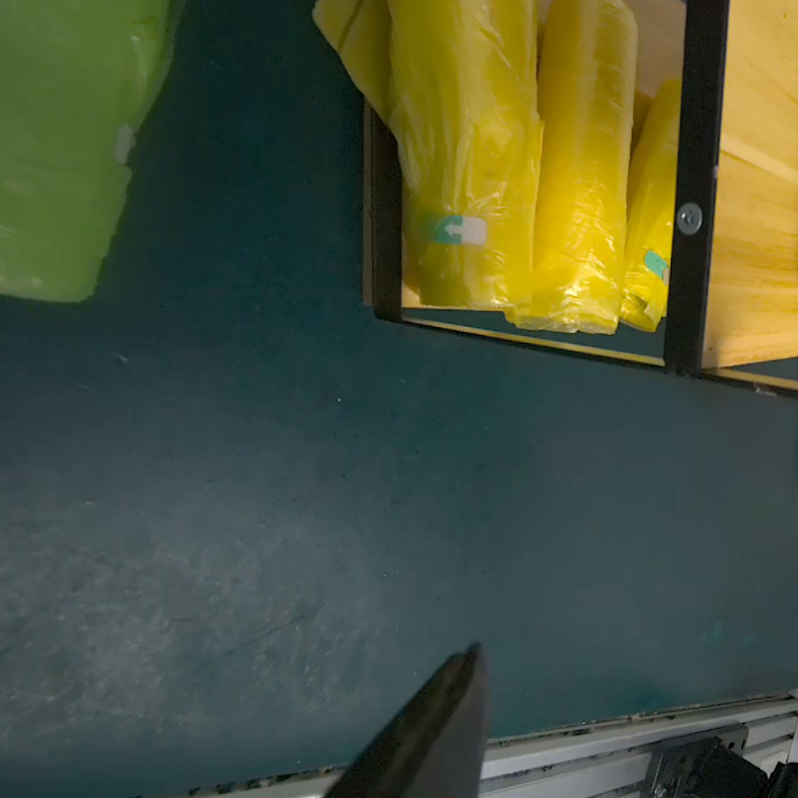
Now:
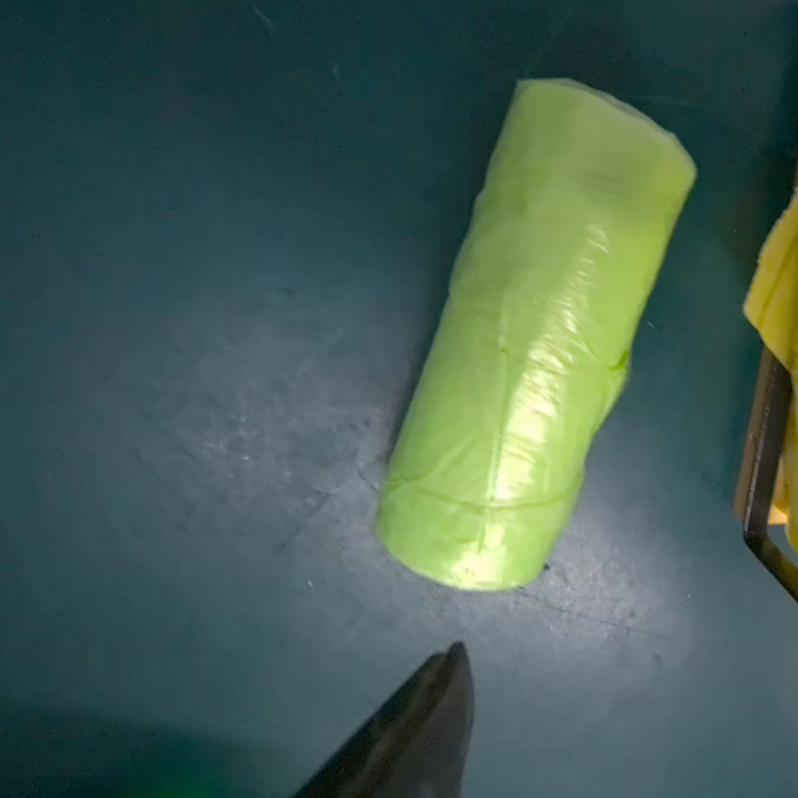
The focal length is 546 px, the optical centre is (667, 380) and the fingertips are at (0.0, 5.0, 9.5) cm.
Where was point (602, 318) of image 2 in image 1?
out of view
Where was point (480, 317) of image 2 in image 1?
out of view
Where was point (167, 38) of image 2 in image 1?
out of view
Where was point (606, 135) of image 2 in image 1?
out of view
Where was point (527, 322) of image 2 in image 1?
out of view
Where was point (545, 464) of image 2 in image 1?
[49, 108]
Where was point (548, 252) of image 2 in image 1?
out of view
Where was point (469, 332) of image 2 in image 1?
out of view
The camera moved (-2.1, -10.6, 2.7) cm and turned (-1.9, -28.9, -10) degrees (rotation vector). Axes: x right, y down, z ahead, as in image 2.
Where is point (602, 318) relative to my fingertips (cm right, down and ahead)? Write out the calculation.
Match in image 1: out of view, so can't triangulate
Depth by eye ≈ 14.9 cm
Right of the camera = (x - centre x) · depth / focal length = (602 - 667) · 14.9 / 546 = -1.8 cm
Down from the camera = (y - centre y) · depth / focal length = (318 - 380) · 14.9 / 546 = -1.7 cm
From the fingertips = (right, down, depth) - fingertips = (-1.8, -1.7, 14.9) - (0.0, 5.0, 9.5) = (-1.8, -6.7, 5.4) cm
Would the fingertips close on that exact spot? no
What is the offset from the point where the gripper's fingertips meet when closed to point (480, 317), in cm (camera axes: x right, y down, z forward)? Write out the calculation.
Match in image 1: out of view, so can't triangulate
Depth by eye ≈ 14.2 cm
Right of the camera = (x - centre x) · depth / focal length = (480 - 667) · 14.2 / 546 = -4.9 cm
Down from the camera = (y - centre y) · depth / focal length = (317 - 380) · 14.2 / 546 = -1.6 cm
From the fingertips = (right, down, depth) - fingertips = (-4.9, -1.6, 14.2) - (0.0, 5.0, 9.5) = (-4.9, -6.6, 4.7) cm
Would the fingertips close on that exact spot? no
